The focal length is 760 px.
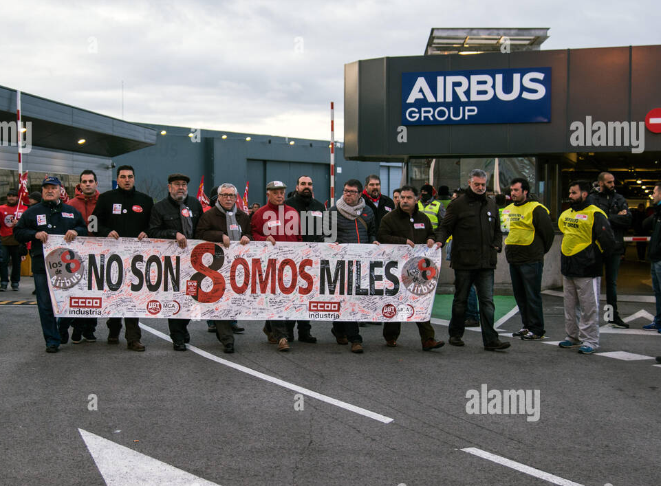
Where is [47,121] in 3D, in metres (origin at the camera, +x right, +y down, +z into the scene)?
(-12.09, -5.21, 32.23)

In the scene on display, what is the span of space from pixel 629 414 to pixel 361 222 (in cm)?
452

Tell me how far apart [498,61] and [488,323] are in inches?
357

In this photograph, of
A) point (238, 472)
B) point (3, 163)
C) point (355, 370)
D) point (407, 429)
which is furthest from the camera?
point (3, 163)

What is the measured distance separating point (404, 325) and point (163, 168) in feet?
172

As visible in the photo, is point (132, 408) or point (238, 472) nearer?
point (238, 472)

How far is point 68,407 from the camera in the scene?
634 centimetres

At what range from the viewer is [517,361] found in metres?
8.69

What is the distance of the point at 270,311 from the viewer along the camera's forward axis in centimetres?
948

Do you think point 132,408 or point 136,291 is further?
point 136,291

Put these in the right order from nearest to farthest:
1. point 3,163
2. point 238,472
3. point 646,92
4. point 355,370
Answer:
point 238,472, point 355,370, point 646,92, point 3,163

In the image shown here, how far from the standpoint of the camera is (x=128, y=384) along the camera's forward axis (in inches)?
286

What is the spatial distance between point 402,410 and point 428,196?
7.44 m

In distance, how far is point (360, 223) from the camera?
10053 millimetres

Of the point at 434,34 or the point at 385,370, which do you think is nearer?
the point at 385,370

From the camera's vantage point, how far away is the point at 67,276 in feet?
30.4

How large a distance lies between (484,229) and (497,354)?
1586mm

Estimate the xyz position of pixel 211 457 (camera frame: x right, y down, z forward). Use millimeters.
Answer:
(-801, 1445, 5080)

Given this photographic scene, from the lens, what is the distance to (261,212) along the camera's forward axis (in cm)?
976

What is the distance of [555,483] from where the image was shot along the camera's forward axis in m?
4.68

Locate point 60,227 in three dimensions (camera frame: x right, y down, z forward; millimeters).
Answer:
(-3385, -190, 9423)

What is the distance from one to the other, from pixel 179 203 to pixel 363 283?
2.52m

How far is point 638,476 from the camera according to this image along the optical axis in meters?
4.85
